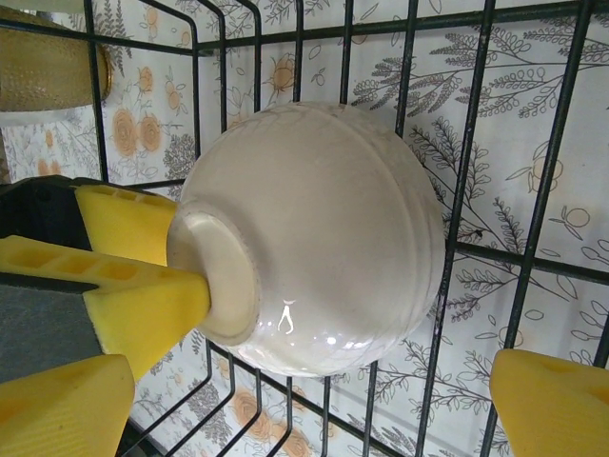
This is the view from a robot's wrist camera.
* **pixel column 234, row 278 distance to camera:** 11.9 centimetres
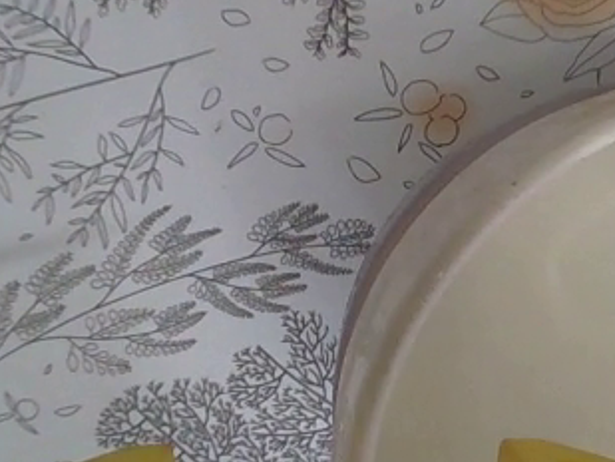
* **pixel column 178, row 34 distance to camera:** 19.2 centimetres
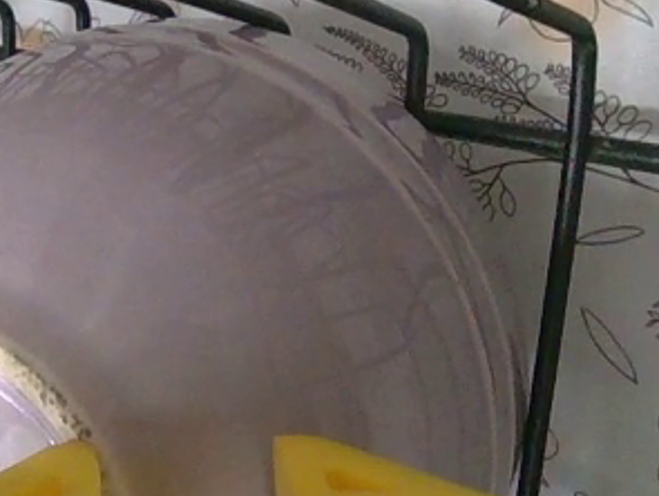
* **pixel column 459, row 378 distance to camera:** 11.8 centimetres
